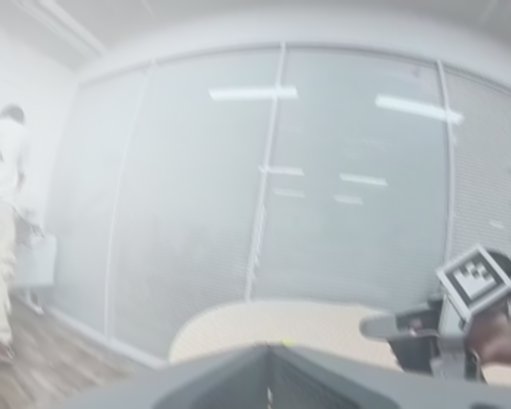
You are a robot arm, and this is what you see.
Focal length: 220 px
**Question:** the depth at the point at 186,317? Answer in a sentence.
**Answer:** It's about 4.1 feet away.

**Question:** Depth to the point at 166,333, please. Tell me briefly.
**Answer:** 4.1 feet from the camera.

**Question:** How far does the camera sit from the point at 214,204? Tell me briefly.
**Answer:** 4.4 feet.

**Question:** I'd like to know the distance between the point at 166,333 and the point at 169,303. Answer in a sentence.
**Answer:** It's about 0.7 feet.

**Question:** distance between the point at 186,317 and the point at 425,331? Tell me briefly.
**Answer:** roughly 4.5 feet

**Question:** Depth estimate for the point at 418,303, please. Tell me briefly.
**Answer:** Approximately 3.2 feet.

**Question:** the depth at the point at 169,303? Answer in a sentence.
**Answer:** I'd estimate 4.2 feet.

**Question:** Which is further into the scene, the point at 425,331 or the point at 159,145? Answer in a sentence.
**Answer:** That would be the point at 159,145.

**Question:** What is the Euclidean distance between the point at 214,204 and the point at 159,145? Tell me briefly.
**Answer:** roughly 2.1 feet

